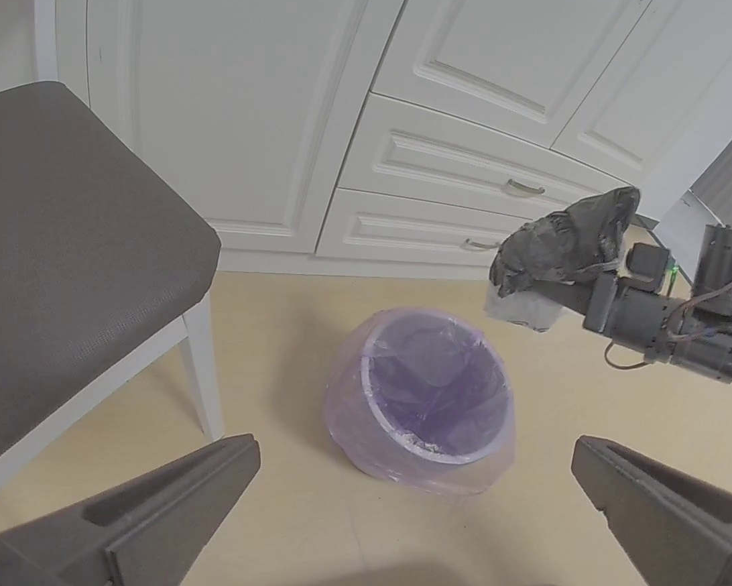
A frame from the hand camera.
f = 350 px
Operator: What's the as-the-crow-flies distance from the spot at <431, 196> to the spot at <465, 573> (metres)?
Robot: 0.711 meters.
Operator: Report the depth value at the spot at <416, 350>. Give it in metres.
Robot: 0.491 meters.
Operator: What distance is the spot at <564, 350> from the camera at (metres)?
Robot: 0.918 meters.
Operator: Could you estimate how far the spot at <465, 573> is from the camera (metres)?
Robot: 0.497 meters.
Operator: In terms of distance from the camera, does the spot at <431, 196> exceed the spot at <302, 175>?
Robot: Yes.
